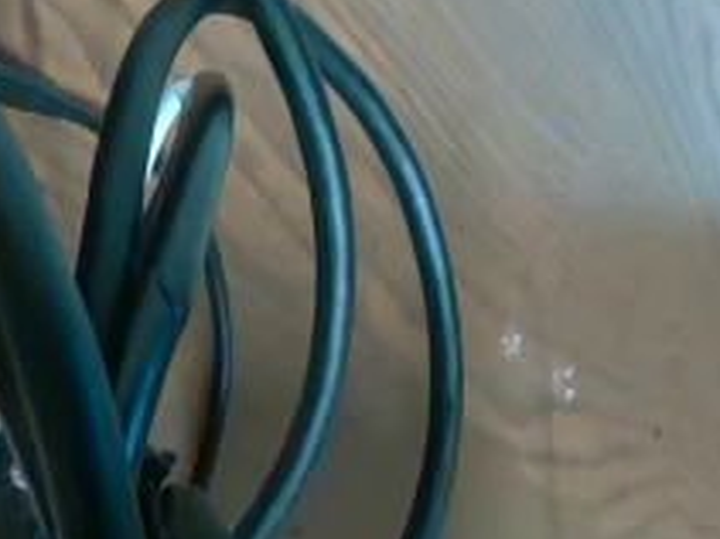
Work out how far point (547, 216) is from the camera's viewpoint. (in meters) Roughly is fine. That's 0.50m.
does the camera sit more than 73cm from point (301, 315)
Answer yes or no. No
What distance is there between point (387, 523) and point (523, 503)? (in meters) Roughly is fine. Close to 0.12m.
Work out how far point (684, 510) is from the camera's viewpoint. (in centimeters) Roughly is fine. Maybe 72cm.
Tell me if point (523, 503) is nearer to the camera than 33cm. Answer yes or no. No
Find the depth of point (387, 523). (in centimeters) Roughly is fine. It's 41cm away.
